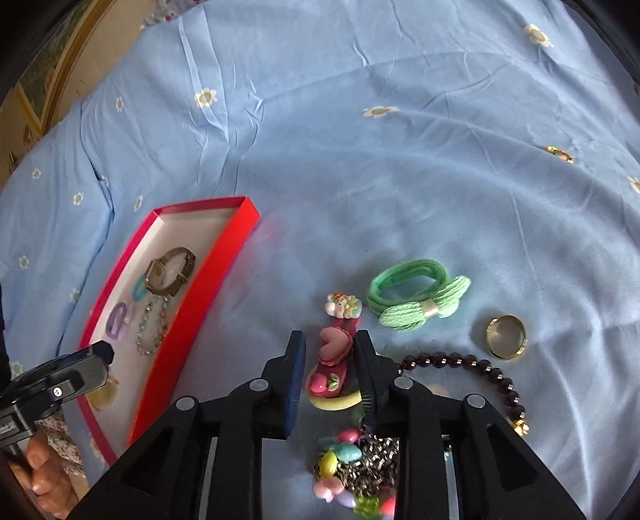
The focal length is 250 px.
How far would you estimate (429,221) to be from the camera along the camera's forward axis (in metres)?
0.146

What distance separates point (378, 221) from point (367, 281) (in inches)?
1.82

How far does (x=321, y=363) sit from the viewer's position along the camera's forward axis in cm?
11.3

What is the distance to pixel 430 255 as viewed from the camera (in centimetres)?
13.5

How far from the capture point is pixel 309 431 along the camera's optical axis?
106mm

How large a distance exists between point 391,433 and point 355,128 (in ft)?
0.906

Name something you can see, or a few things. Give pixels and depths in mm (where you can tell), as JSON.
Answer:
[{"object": "dark bead bracelet", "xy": [471, 361]}, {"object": "pink heart hair clip", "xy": [332, 360], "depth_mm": 111}, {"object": "gold ring", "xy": [505, 336]}, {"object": "green bow hair tie", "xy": [415, 300]}]

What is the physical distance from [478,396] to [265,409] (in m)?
0.070

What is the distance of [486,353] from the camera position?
3.79 inches

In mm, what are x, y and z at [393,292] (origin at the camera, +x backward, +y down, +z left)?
(-132, 9, -37)

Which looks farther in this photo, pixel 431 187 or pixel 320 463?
pixel 431 187

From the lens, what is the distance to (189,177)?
39.7 centimetres

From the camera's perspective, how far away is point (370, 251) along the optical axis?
0.504ft

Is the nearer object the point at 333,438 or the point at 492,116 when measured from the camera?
the point at 333,438

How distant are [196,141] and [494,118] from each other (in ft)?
1.592

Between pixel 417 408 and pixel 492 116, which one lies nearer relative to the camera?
pixel 417 408

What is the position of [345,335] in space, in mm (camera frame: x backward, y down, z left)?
(-118, 30, -10)

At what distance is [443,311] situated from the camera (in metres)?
0.103
